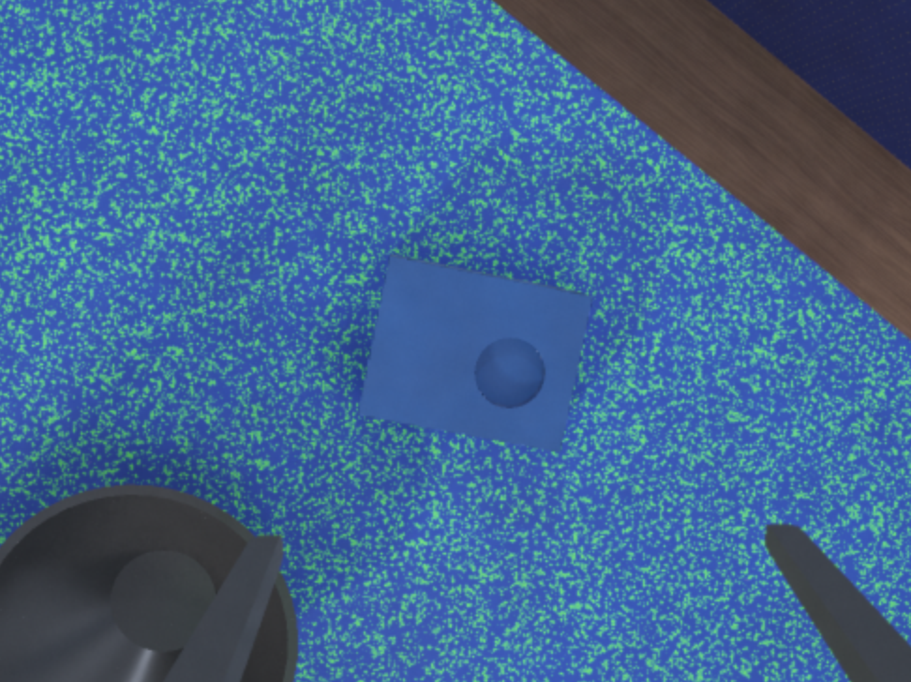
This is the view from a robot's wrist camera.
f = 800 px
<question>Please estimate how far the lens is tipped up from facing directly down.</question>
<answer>8 degrees.</answer>
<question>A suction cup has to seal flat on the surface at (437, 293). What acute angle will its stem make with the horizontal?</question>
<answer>90 degrees.</answer>
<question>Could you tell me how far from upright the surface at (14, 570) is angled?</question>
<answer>39 degrees.</answer>
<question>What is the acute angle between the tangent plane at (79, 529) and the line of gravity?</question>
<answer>43 degrees.</answer>
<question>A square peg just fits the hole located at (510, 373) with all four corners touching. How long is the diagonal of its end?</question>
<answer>36 mm.</answer>
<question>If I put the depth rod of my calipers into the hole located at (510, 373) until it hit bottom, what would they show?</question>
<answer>7 mm.</answer>
